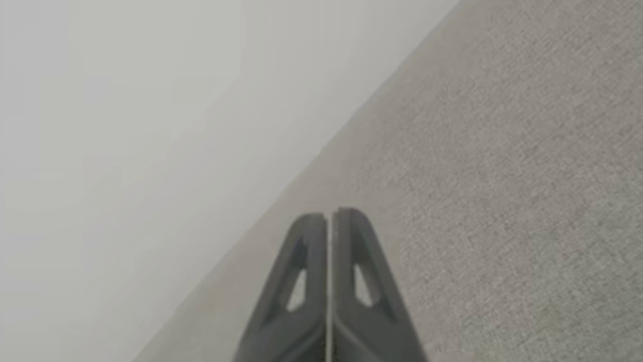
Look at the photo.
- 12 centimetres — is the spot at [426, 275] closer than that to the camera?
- no
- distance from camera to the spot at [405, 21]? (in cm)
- around 63.3 centimetres
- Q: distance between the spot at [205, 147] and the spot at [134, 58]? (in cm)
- around 13.3 centimetres
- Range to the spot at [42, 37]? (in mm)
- around 622 millimetres
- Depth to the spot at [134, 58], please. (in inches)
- around 25.4 inches
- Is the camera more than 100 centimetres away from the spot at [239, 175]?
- no
